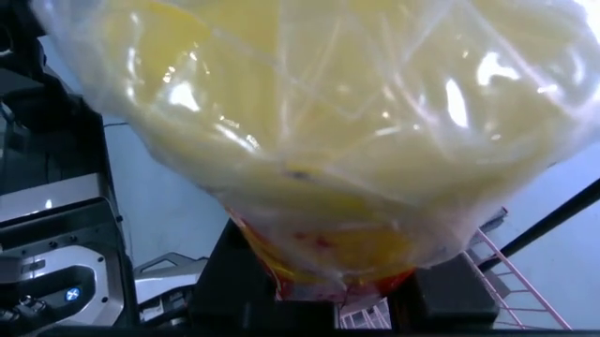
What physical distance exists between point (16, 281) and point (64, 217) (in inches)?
3.60

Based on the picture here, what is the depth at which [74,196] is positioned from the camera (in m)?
0.447

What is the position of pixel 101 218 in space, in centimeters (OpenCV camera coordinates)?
(-29.7, 7.7, 45.7)

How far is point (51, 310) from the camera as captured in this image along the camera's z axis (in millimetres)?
390

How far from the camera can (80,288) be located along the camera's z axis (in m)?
0.407

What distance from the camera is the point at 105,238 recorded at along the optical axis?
0.445m

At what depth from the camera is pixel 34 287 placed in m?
0.397

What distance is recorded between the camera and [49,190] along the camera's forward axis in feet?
1.454

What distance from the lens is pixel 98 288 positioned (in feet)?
1.326

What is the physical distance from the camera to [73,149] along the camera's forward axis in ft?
1.617

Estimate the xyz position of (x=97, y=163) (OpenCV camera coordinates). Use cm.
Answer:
(-32.4, -0.6, 48.9)

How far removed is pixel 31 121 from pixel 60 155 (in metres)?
0.068

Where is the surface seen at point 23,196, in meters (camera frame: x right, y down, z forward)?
(-0.393, 0.041, 0.432)

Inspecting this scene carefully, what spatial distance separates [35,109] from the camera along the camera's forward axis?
1.526 ft

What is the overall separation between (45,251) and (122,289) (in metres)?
0.122

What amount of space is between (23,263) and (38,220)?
0.058 meters
